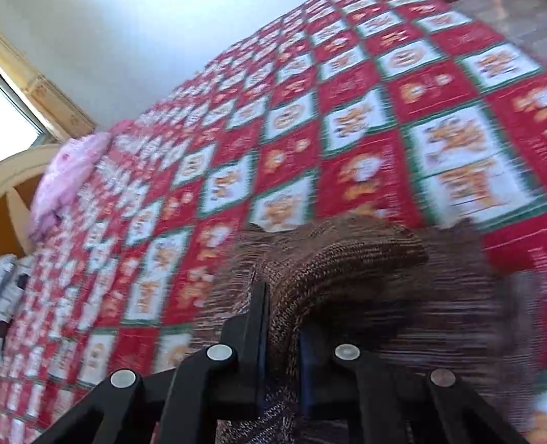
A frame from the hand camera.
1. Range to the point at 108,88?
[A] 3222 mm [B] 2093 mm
B
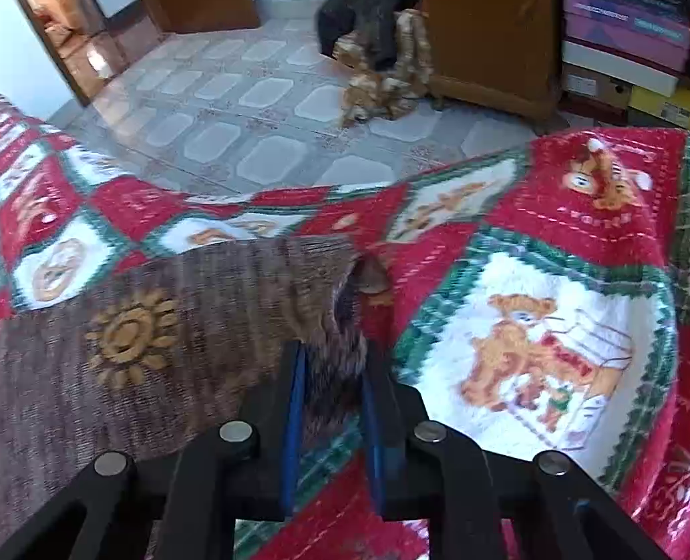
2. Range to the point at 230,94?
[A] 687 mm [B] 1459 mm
B
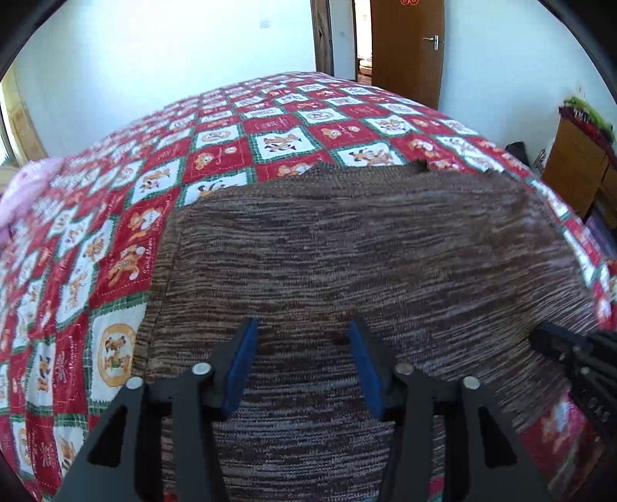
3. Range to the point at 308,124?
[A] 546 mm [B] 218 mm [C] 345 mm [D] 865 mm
C
